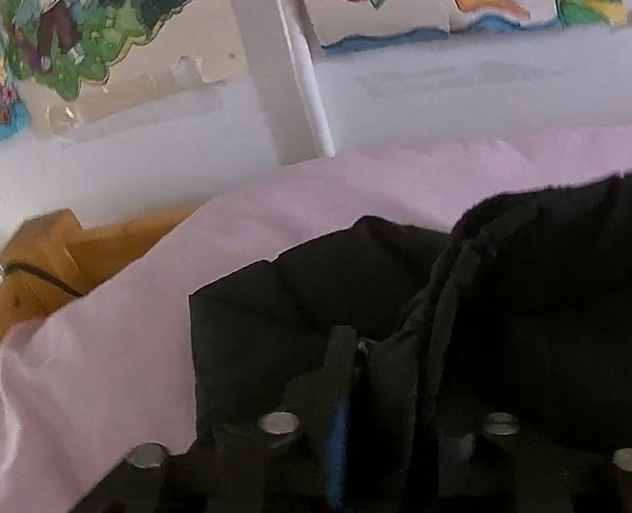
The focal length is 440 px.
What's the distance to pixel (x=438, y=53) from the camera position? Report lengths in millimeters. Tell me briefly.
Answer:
Pixel (x=438, y=53) has a depth from the camera of 310 mm.
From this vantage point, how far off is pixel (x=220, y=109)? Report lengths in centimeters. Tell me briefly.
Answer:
The depth of pixel (x=220, y=109) is 36.4 cm.
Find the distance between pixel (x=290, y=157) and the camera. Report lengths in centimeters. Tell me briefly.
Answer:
Pixel (x=290, y=157) has a depth from the camera of 39.3 cm.
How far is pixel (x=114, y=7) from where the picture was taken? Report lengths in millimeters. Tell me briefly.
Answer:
Pixel (x=114, y=7) has a depth from the camera of 298 mm.
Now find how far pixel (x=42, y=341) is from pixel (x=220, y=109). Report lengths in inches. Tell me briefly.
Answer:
The distance from pixel (x=220, y=109) to pixel (x=42, y=341) is 9.4 in.
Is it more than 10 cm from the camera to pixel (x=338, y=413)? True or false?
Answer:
false
